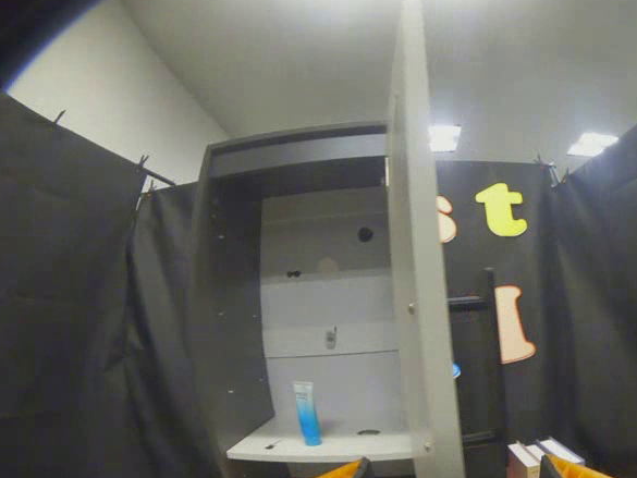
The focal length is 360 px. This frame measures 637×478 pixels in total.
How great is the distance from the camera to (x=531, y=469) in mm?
438

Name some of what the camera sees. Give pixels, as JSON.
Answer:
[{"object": "shelf", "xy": [330, 449]}, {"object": "door", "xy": [426, 341]}, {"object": "cabinet", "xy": [234, 319]}]

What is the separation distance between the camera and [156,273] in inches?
51.05

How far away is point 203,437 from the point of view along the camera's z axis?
3.426 ft

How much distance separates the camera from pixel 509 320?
1.336 metres

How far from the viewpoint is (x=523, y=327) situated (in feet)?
4.272
